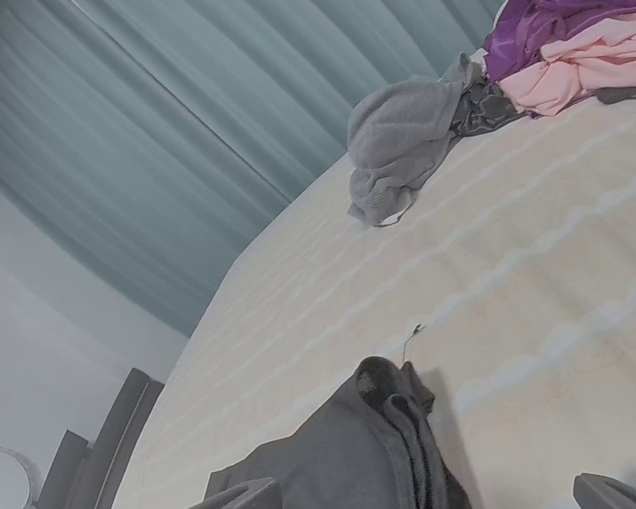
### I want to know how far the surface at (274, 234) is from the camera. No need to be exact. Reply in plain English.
The camera is 1205 millimeters from the surface at (274, 234).

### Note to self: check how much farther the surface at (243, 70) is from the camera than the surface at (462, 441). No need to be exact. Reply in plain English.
Close to 1392 millimeters.

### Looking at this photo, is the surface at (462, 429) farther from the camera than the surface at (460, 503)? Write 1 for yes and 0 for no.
1

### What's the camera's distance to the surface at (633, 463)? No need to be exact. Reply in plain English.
It's 62 millimeters away.

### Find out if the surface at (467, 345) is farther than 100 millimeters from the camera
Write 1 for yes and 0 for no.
1

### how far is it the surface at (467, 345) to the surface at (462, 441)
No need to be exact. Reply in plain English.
It's about 61 millimeters.

